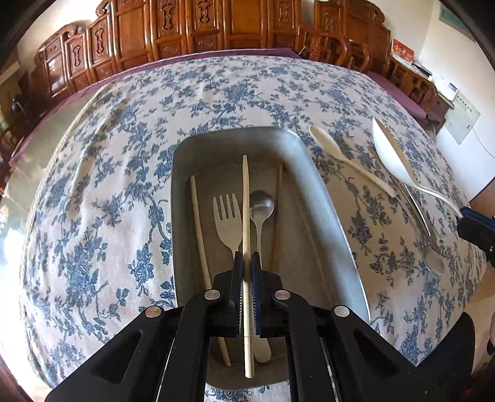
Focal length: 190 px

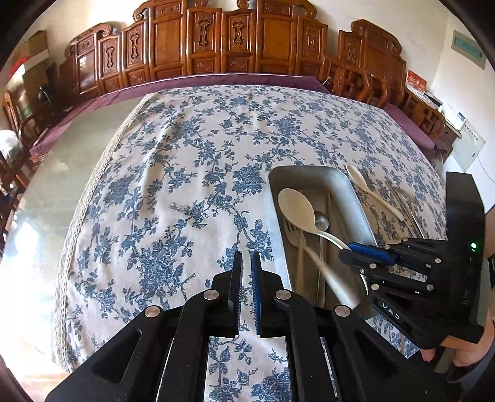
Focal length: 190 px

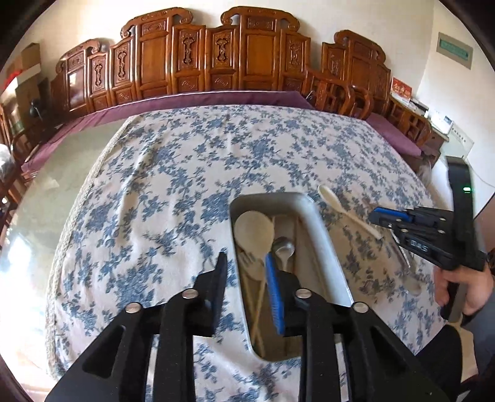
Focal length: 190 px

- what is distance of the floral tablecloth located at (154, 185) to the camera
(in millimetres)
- 335 mm.
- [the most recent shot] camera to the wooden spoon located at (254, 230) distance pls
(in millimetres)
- 261 mm.
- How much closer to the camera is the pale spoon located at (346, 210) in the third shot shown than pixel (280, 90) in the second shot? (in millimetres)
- 220 mm.
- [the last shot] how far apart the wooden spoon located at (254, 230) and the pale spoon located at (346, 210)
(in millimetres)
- 195 mm.
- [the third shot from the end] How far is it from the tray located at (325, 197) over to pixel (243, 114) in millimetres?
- 206 mm.
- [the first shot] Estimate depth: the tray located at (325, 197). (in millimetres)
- 146 mm.
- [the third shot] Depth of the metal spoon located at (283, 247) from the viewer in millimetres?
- 266 mm.
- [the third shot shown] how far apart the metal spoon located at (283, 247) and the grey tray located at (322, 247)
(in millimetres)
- 55 mm.
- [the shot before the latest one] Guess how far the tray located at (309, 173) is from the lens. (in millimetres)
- 264 mm.
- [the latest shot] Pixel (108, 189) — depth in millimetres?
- 322 mm.
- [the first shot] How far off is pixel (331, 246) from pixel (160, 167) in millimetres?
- 212 mm.
